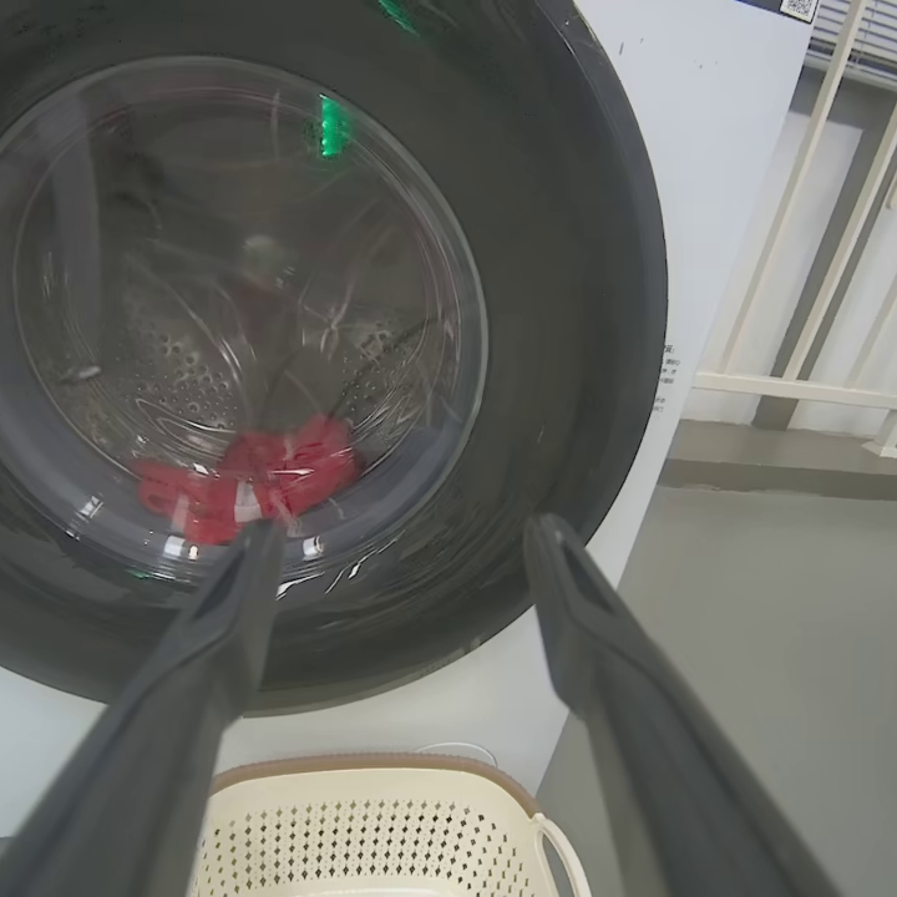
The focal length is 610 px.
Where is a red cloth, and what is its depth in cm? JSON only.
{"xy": [283, 471], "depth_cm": 47.2}
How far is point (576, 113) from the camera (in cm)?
27.5
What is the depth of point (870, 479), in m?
1.442
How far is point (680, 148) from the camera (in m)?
0.329
